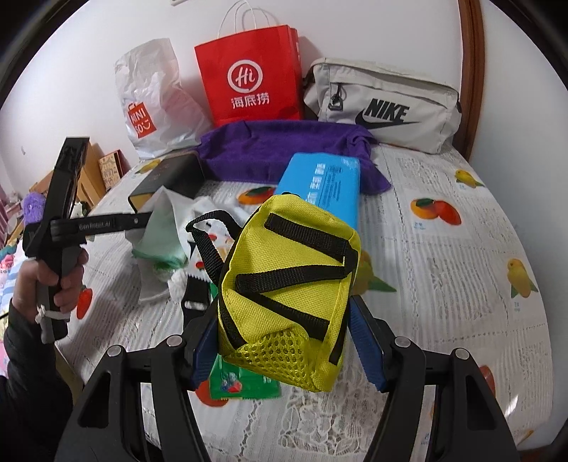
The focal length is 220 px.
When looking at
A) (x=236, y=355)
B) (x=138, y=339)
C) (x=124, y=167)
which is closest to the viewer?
(x=236, y=355)

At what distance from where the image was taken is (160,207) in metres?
0.219

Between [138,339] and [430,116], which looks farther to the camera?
[430,116]

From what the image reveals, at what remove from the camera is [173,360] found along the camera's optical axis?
0.201 ft

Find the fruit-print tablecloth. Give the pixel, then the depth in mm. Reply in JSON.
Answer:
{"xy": [444, 277], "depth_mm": 191}

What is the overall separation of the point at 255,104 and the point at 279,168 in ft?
0.885

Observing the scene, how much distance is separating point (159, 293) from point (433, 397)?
29.3cm

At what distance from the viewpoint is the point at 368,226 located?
0.826ft

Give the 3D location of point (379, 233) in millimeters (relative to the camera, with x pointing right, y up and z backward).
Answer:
(107, 10, -243)

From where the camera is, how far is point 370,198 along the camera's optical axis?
288 mm

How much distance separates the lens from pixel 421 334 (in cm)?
15.7

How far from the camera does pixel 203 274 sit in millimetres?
189

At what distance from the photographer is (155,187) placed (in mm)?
258

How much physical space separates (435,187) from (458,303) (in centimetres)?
21.2

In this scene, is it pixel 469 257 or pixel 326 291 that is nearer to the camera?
pixel 326 291

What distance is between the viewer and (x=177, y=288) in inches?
7.29

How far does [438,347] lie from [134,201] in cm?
41.7

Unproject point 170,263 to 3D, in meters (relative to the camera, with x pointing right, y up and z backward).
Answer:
(-0.121, -0.023, -0.200)
